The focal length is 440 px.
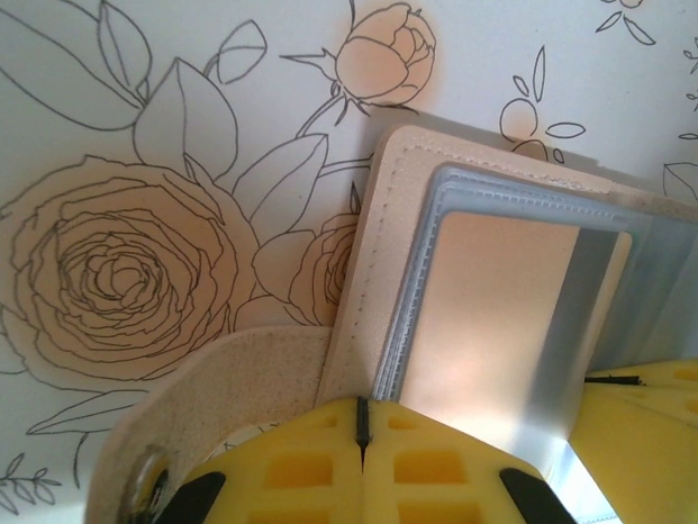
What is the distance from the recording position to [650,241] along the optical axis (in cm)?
11.0

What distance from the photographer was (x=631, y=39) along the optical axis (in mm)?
93

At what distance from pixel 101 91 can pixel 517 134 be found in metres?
0.076

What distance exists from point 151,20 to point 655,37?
10.3cm

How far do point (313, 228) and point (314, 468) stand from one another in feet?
0.133

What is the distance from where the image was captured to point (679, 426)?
8.5 centimetres

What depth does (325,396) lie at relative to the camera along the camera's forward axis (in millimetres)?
89

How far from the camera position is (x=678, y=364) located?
0.373 feet

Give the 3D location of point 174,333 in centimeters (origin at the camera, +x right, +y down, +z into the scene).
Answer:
(-3.1, 1.3, 7.7)

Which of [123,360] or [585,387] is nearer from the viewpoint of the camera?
[123,360]

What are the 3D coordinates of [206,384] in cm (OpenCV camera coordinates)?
(-2.6, 2.3, 8.1)

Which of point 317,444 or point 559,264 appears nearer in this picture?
point 317,444

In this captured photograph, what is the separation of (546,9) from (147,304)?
0.092 m

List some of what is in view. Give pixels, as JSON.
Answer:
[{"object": "metal snap", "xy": [147, 486]}]

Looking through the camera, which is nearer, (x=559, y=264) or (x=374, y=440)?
(x=374, y=440)

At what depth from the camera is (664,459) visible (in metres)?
0.087

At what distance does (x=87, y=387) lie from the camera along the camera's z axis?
75 millimetres

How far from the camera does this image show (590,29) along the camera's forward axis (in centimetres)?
8.9
